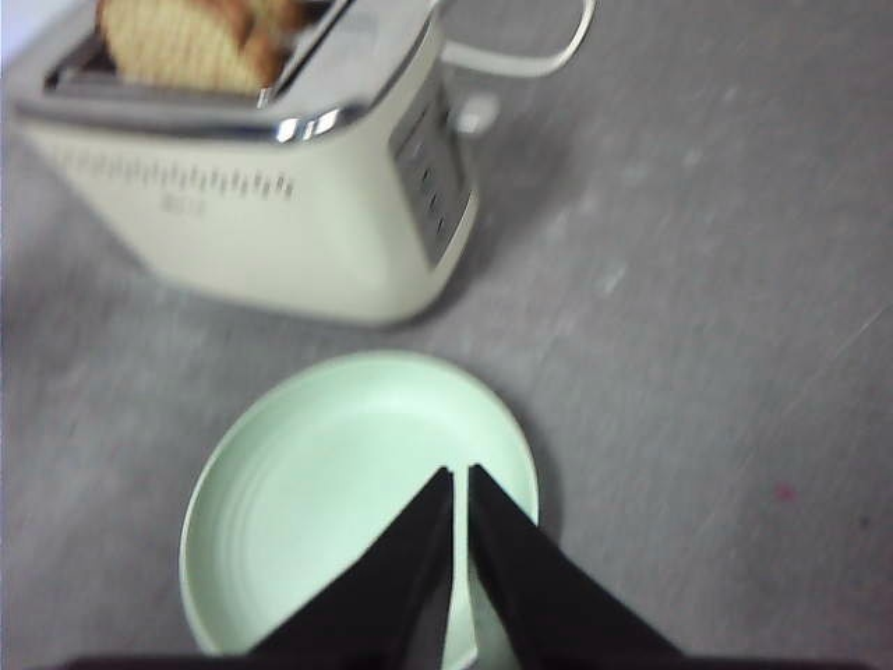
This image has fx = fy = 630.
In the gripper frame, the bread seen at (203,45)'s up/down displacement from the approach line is 0.09 m up.
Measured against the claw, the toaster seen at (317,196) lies left.
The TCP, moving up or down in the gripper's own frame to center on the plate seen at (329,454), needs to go 0.14 m down.
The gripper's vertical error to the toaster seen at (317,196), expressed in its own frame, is 0.02 m up.
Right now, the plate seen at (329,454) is 0.28 m from the gripper tips.
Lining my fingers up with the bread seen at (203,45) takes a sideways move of 0.13 m to the left.
